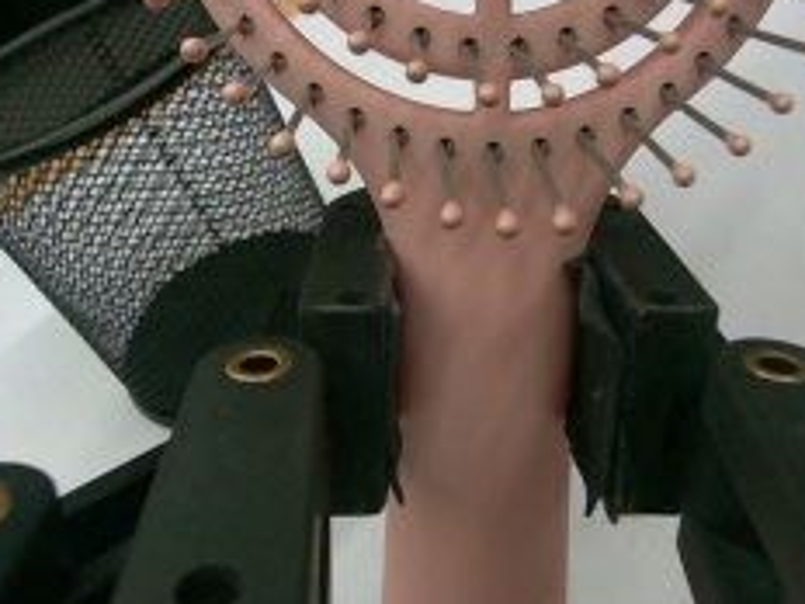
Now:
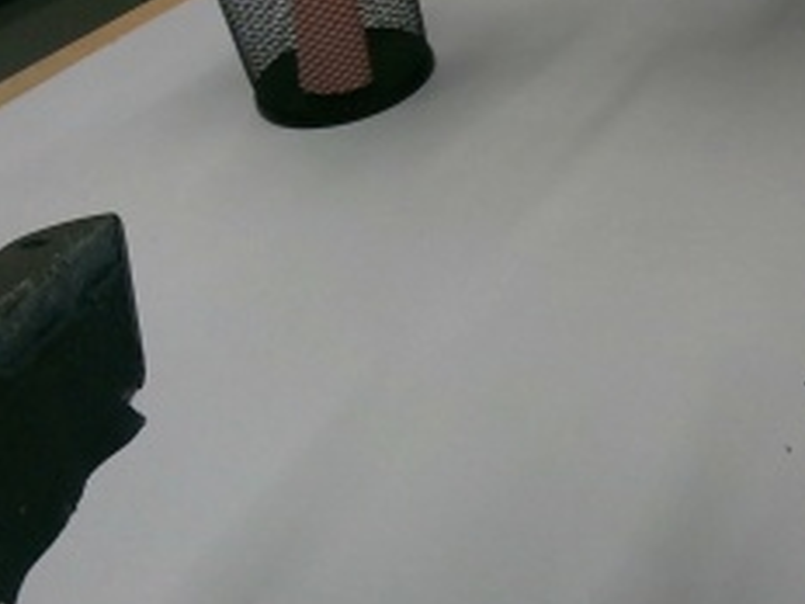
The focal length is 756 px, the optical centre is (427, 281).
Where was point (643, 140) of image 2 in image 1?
[644, 562]
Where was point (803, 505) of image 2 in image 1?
out of view
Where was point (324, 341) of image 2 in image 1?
out of view
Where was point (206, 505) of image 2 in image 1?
out of view
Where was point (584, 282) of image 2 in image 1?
out of view
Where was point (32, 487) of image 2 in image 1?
on the gripper
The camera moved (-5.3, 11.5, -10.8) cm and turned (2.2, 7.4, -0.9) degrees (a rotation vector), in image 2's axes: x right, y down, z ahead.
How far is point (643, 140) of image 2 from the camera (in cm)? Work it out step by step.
In image 1: (644, 562)
Lens distortion: small
Corrected for the turn = (644, 562) rotated by (-2.2, -7.4, 0.9) degrees = (539, 590)
Disparity in y = 590 - 140 = 450 px
Pixels from centre = 590 - 281 = 309 px
Depth = (focal length * move down - pixels from centre * move ahead) / disparity = (756 * 11.5 - 309 * (-10.8)) / 450 = (8694 - (-3337.2)) / 450 = 12031.2 / 450 = 26.7 cm
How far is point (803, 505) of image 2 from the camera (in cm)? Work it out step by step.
In image 1: out of view, so can't triangulate
Estimated depth: about 15.4 cm
